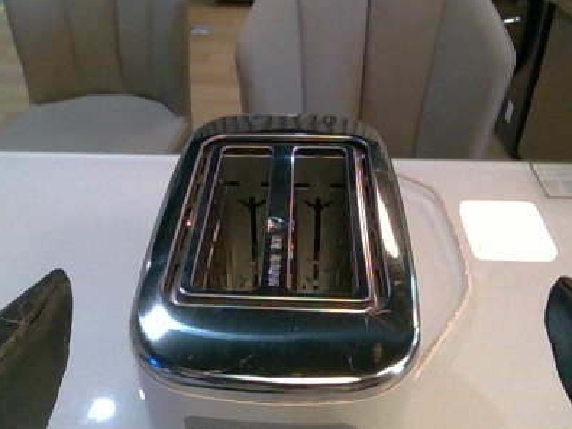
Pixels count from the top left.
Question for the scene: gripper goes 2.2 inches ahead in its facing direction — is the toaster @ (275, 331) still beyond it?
yep

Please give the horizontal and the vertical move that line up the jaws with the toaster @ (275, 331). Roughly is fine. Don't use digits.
zero inches left; six inches down

